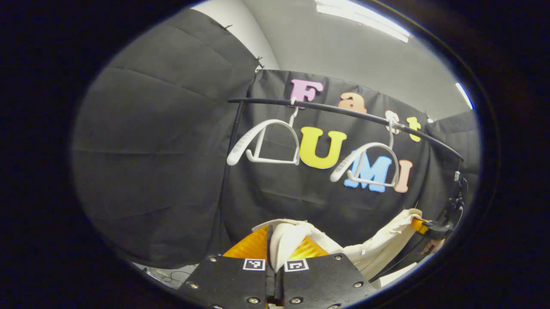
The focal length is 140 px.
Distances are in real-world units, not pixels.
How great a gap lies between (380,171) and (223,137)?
3.987 feet

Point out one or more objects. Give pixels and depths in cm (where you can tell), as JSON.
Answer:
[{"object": "cream garment", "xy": [378, 244]}, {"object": "black rail", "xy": [343, 112], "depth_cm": 30.5}]

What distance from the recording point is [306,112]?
3.293 ft

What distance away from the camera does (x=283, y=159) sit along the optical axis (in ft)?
3.185

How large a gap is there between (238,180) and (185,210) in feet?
1.580

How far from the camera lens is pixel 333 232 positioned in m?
0.859

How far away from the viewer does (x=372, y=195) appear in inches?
32.50

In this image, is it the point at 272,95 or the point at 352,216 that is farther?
the point at 272,95

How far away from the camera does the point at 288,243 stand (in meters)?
0.090

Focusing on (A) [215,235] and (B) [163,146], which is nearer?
(B) [163,146]

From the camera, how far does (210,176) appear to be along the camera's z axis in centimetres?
87.3

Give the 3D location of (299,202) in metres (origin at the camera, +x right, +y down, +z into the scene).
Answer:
(0.178, 0.368, 0.920)

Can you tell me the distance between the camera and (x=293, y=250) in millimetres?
83

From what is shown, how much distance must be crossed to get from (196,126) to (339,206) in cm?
113.0

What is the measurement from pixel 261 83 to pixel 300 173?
969 millimetres

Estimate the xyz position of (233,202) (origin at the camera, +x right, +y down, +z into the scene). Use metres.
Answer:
(-0.326, 0.416, 1.008)

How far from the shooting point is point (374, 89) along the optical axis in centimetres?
90.1

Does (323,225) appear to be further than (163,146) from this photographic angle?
Yes
